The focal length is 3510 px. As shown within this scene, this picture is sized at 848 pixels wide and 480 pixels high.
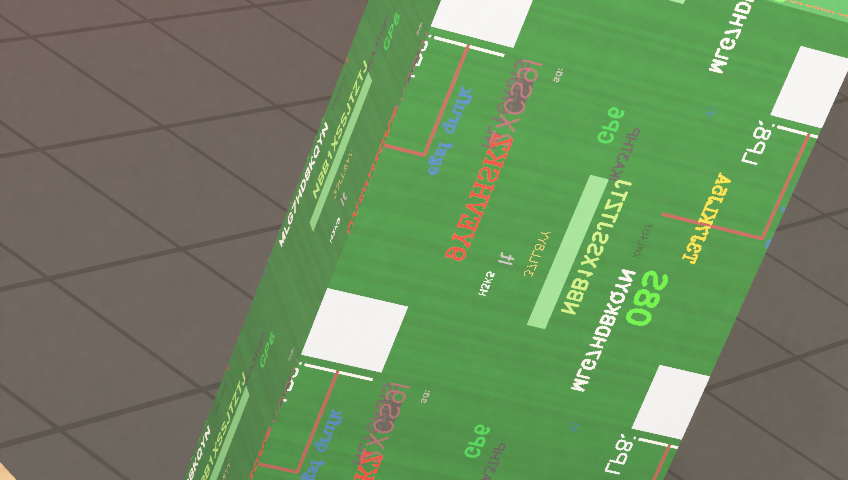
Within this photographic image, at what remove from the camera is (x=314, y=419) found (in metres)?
0.731

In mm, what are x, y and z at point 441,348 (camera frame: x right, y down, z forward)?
(4, 23, 729)

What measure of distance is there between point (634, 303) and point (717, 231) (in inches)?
0.91

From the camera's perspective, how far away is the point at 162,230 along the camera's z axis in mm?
929

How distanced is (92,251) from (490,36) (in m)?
0.232

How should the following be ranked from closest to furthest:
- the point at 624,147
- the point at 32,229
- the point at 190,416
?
the point at 624,147 → the point at 190,416 → the point at 32,229

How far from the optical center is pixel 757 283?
1046mm

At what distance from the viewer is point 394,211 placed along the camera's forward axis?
711 millimetres

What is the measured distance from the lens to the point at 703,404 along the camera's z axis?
95.5 cm

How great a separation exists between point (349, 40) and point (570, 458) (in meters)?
0.375

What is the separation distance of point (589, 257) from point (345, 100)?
61mm

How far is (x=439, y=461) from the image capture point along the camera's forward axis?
0.742m

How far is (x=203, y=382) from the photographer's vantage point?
86.0 centimetres

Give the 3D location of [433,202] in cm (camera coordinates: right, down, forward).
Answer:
(0.2, -0.8, 71.2)

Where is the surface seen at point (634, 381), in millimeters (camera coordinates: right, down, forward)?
(45, 30, 743)

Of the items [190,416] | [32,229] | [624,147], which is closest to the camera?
[624,147]

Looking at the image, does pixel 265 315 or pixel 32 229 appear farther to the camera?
pixel 32 229

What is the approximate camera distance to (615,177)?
2.356ft

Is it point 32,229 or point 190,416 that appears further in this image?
point 32,229

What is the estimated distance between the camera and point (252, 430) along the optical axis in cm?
74.2

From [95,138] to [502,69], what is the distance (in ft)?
0.939

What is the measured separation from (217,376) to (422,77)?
18.7cm
